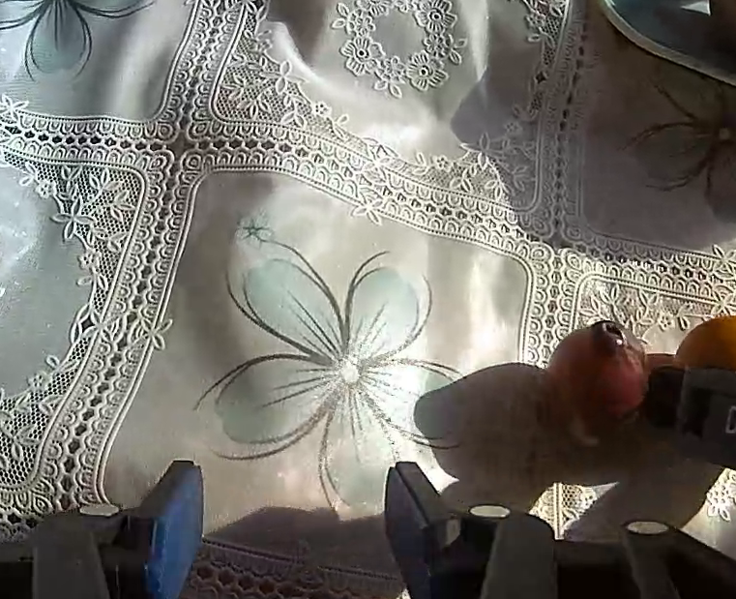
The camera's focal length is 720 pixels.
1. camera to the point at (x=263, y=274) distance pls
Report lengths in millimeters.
Estimated at 204 mm.
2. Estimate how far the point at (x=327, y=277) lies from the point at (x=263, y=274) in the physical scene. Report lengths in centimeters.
Just about 1.9 cm.
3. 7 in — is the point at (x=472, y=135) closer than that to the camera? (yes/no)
No
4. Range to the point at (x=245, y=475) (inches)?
Somewhere near 7.0 in.
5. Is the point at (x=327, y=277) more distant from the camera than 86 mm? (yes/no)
Yes
